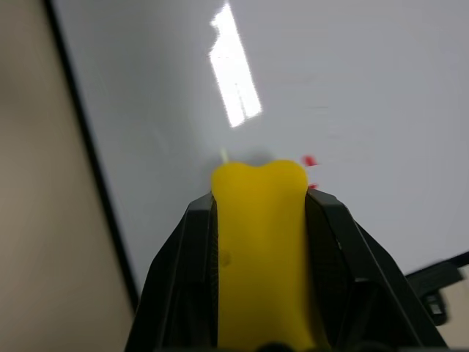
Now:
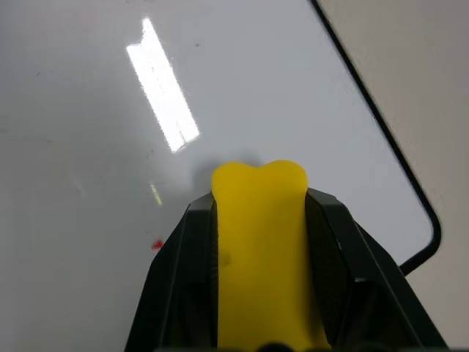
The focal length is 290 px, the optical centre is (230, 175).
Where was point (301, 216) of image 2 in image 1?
moved
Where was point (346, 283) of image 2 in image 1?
on the gripper
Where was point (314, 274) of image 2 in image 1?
on the gripper
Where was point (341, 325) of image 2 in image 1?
on the gripper
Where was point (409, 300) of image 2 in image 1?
on the gripper
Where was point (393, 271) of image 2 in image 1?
on the gripper
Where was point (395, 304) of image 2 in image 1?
on the gripper
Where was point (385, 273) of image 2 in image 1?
on the gripper
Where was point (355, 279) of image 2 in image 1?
on the gripper
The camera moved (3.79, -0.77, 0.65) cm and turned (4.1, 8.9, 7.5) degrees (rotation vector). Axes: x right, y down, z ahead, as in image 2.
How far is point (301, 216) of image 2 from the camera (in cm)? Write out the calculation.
Same point in image 1: it moved, so can't triangulate
Depth ≈ 8.8 cm
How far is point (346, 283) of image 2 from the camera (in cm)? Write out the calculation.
Same point in image 1: it moves with the camera, so can't triangulate
Depth ≈ 6.3 cm
